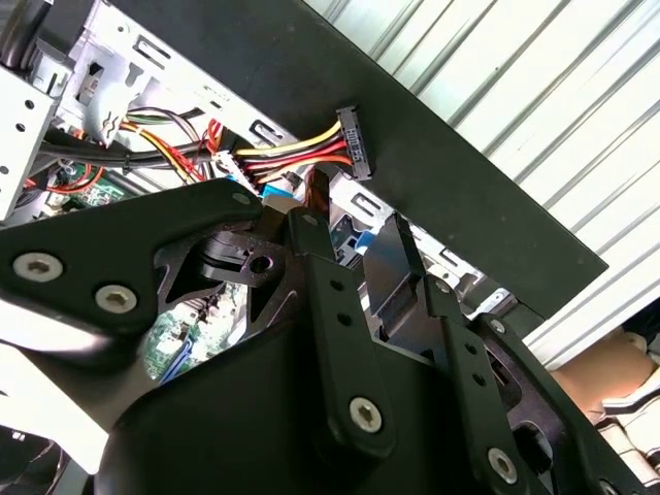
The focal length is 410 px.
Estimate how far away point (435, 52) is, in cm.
29.1
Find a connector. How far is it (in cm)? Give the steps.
Location: (356, 149)
Edges: (345, 107), (364, 179)
Apparent size = sqrt((364 - 345)**2 + (179 - 107)**2) = 74 px
Physical size ~ 2.3 cm
Distance from the camera = focal length * physical size / apparent size = 410 * 2.3 / 74 = 12.7 cm
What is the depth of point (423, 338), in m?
0.104
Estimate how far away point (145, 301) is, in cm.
6.8
